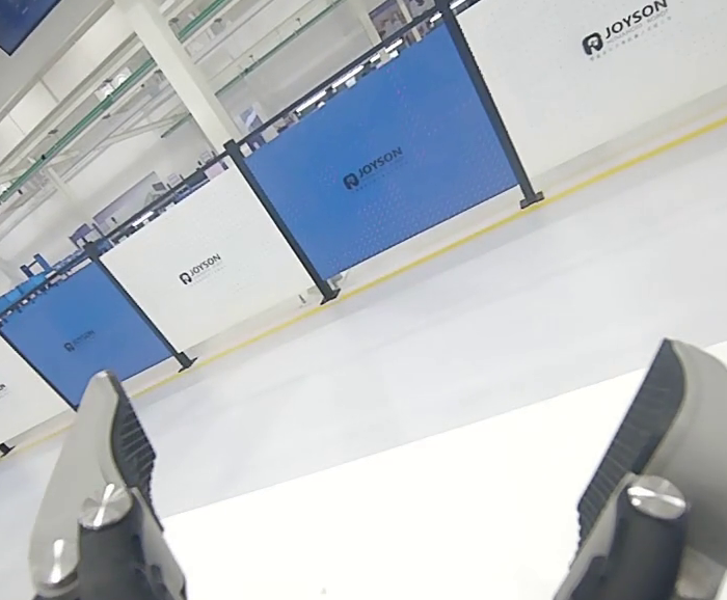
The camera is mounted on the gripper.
Distance of the point at column 364, row 146 from the lens (meters)? Answer in JSON. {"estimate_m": 3.13}
Distance of the point at column 509, row 243 from the lens (meters)? Answer in JSON. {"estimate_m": 2.79}
Distance of the point at column 683, row 157 from the lens (meters)? Answer in JSON. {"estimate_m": 2.57}
Distance of the point at column 353, row 491 from the lens (meters)? Answer in JSON. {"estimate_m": 0.59}
Distance of the point at column 625, row 250 from the lens (meters)? Answer in JSON. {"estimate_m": 2.08}
